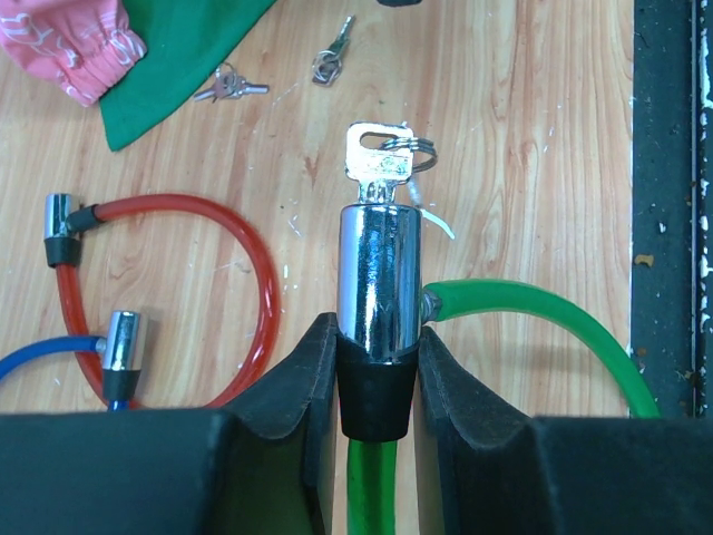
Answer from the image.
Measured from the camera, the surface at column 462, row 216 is 28.8 cm away.
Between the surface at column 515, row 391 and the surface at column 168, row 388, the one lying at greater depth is the surface at column 168, row 388.
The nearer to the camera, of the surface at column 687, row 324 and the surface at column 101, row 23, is the surface at column 687, row 324.
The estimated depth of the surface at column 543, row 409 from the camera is 24.7 cm.
